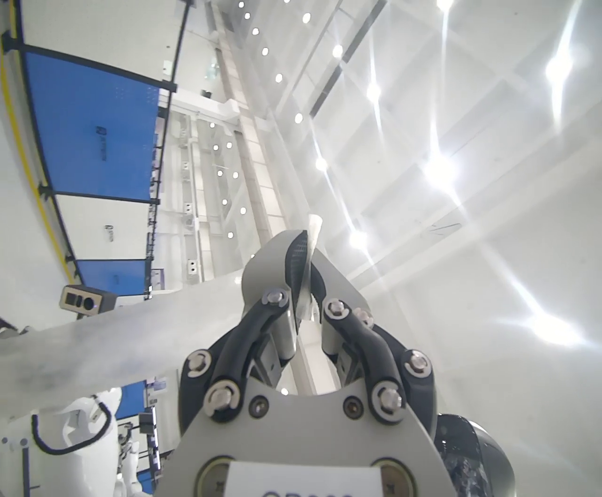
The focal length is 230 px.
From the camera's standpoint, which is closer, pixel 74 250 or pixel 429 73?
pixel 74 250

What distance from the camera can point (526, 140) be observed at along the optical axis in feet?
13.33

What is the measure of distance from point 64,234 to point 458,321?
7473 millimetres

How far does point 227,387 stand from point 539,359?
6.75 m

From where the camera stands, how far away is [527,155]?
410.8 cm

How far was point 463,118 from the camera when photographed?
476.7 cm

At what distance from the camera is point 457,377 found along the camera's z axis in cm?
538.0

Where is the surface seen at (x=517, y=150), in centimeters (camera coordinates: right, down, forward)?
(418.3, -196.1, 419.5)

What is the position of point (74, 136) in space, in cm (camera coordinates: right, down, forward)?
(-209.5, -99.8, 185.1)

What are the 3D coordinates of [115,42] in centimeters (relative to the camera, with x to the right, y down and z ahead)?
(-138.2, -147.3, 144.2)

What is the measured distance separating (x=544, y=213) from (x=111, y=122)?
21.972 feet

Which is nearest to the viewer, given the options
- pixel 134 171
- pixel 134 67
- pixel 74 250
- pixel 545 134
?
pixel 134 67

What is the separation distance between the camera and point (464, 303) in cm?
519.1

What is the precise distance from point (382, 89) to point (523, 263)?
5.44 metres

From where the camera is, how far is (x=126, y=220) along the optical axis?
282.4cm

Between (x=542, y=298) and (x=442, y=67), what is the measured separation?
546.4 cm

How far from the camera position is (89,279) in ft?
11.72

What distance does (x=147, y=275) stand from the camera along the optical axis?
3993mm

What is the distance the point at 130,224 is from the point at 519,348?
748.3 centimetres

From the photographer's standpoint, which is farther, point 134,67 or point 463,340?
point 463,340

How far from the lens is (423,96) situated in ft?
17.25

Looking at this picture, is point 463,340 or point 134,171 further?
point 463,340

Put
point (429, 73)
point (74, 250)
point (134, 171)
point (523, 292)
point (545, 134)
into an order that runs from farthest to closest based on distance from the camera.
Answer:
point (429, 73), point (523, 292), point (545, 134), point (74, 250), point (134, 171)
